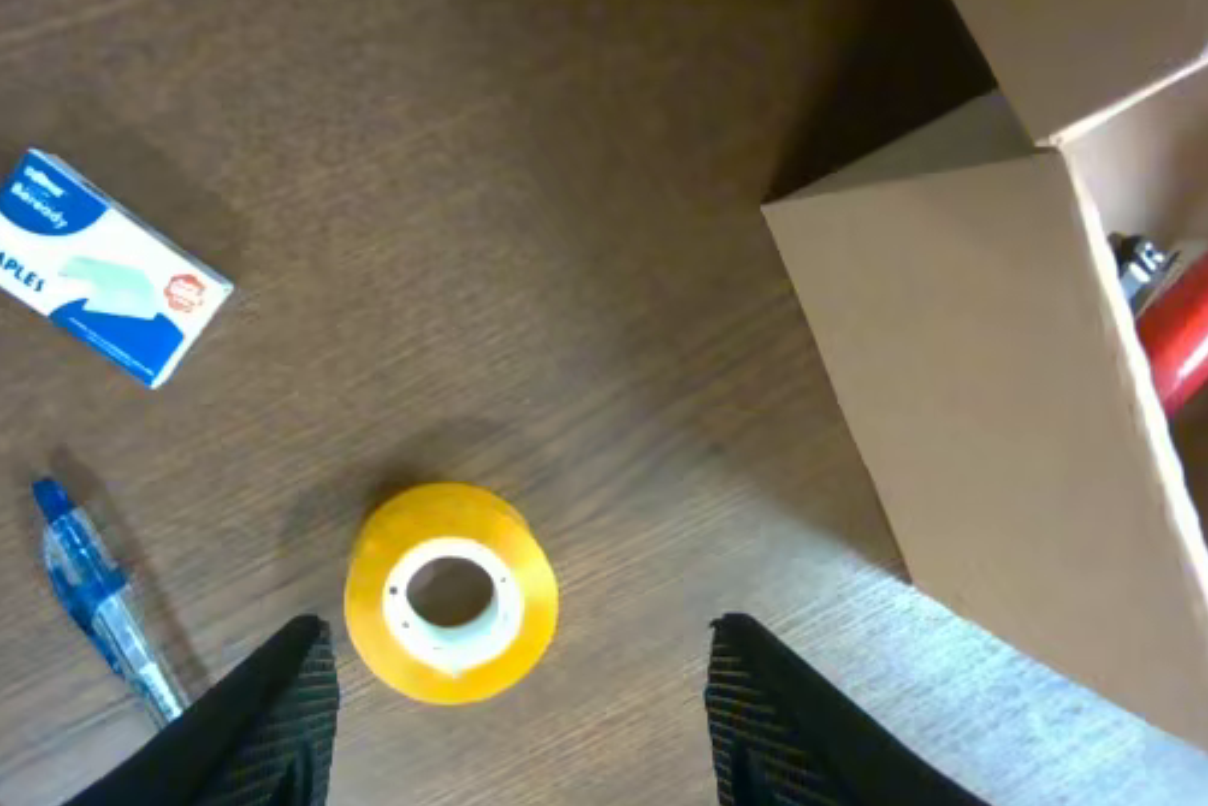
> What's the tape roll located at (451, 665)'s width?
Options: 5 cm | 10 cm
5 cm
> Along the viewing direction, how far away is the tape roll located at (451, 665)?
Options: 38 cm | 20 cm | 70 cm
20 cm
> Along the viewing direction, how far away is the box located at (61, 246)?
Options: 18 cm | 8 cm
18 cm
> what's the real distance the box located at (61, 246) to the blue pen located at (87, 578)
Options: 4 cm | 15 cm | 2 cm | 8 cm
8 cm
